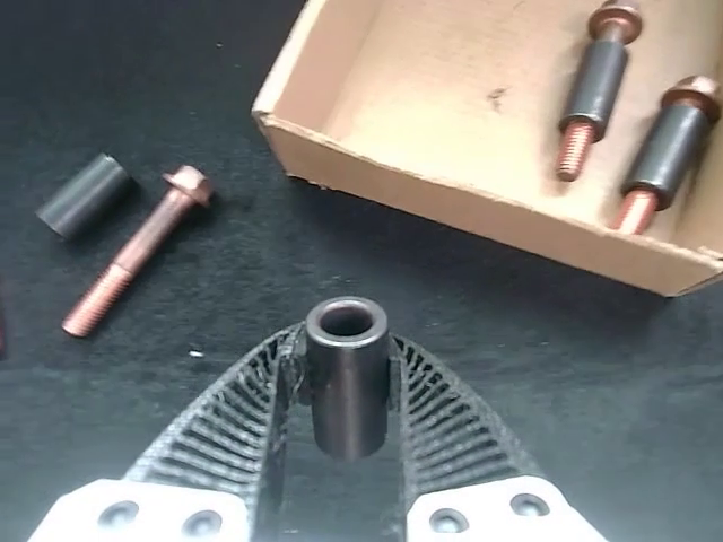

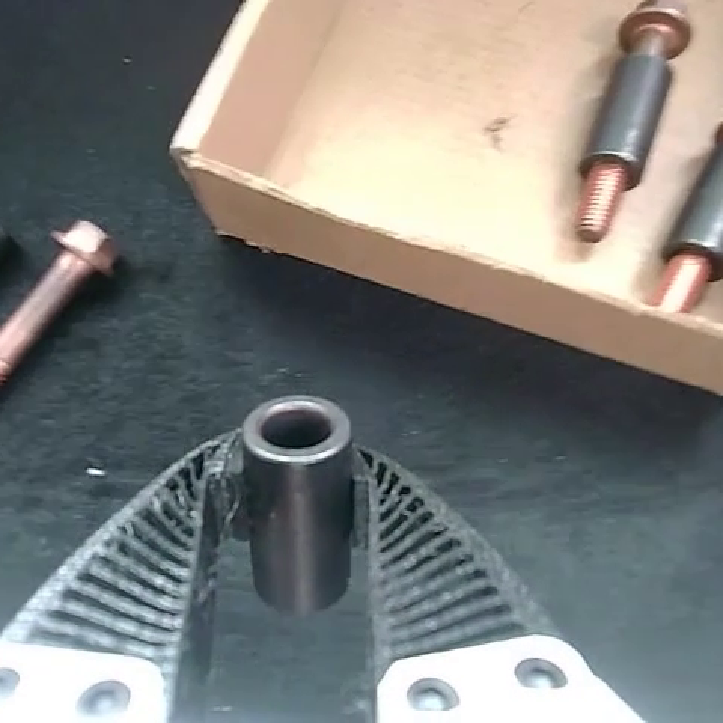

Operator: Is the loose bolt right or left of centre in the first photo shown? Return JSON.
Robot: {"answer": "left"}
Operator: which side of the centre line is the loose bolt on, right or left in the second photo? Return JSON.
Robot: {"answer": "left"}
